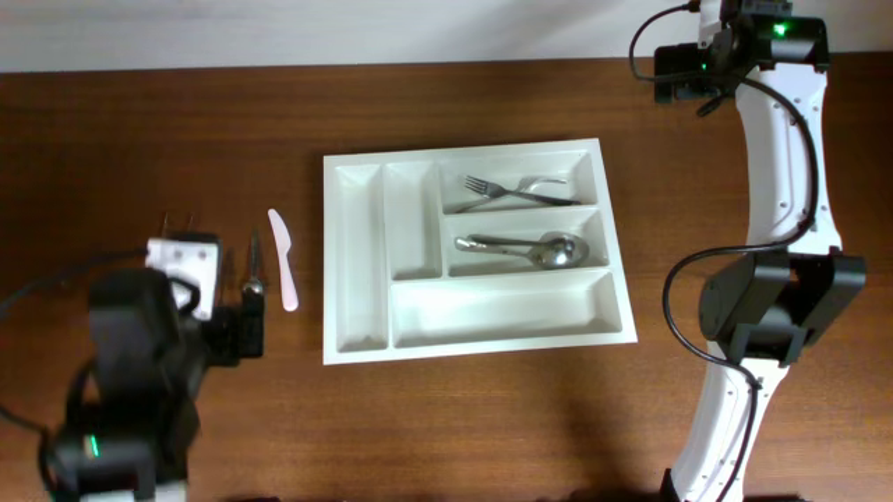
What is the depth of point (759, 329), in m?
0.57
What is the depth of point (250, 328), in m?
0.63
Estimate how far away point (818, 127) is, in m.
0.56
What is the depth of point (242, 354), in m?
0.64
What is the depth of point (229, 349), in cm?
61.0
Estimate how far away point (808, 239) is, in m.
0.53
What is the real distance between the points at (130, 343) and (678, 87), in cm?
65.3
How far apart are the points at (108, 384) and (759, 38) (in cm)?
62.0
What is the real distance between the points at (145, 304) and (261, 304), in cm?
16.2
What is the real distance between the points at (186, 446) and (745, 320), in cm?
46.8
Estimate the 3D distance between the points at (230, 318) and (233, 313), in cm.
0.6
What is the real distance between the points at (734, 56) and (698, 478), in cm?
42.3
